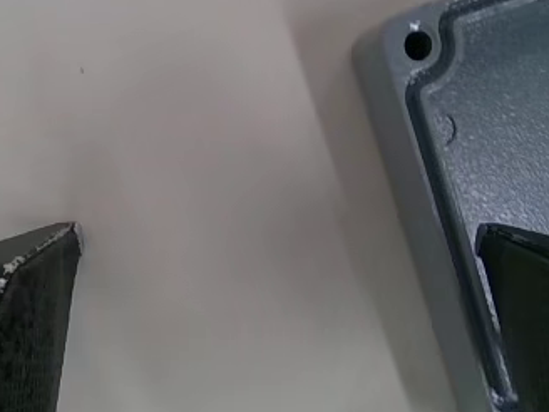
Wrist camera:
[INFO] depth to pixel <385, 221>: 110 mm
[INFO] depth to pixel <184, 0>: 102 mm
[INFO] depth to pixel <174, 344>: 105 mm
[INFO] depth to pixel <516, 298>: 92 mm
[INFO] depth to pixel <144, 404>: 104 mm
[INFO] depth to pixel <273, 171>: 106 mm
